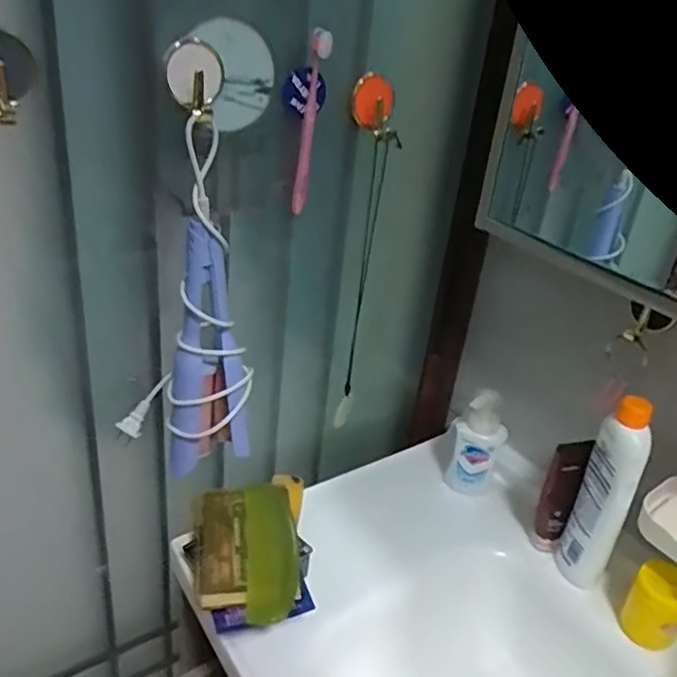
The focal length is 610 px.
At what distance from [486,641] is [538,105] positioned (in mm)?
678

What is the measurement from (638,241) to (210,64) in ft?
2.77

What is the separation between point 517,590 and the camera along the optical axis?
767mm

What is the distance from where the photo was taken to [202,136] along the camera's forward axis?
57.0cm

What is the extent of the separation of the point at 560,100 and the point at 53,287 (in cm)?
67.0

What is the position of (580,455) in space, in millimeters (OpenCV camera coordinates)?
(290, 140, 733)

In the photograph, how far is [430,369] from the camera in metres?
0.93

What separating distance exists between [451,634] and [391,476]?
22.4 centimetres

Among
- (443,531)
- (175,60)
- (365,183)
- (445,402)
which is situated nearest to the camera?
(175,60)

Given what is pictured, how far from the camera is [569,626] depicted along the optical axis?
0.73m

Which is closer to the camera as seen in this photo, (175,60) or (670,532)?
(175,60)

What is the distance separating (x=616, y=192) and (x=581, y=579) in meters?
0.56

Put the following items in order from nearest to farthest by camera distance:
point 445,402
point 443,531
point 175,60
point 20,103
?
point 20,103 → point 175,60 → point 443,531 → point 445,402

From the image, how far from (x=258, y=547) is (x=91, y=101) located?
48.6cm

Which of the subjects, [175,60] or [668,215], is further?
[668,215]

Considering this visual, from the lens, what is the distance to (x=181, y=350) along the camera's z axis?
0.63 meters

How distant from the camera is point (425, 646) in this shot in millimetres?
733

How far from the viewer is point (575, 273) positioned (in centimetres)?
78.6

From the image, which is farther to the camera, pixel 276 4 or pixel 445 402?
pixel 445 402

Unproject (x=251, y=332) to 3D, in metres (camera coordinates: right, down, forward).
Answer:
(-0.110, -0.008, 0.769)

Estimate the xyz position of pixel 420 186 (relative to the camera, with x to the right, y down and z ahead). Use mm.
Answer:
(105, -196, 789)

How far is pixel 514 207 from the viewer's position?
85.2cm

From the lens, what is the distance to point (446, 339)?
0.93 meters
